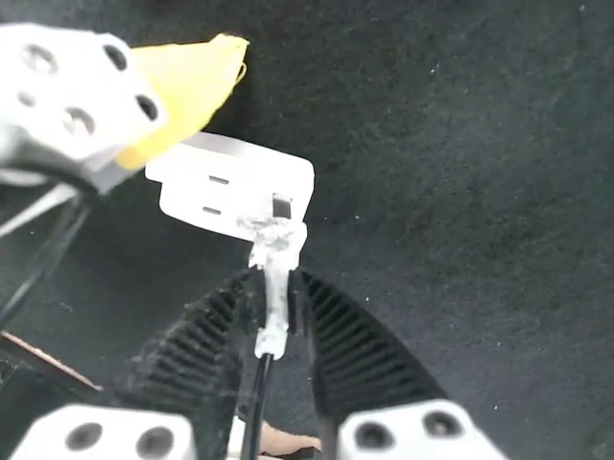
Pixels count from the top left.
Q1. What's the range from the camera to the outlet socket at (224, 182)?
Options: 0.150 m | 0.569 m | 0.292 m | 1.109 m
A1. 0.150 m

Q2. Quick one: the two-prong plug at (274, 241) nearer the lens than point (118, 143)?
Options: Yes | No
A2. No

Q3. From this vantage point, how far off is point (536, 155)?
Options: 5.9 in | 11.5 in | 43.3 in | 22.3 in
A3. 5.9 in

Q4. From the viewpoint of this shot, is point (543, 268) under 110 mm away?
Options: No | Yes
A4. No

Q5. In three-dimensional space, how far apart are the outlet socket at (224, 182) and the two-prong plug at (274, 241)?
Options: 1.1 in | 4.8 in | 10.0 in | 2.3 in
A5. 1.1 in

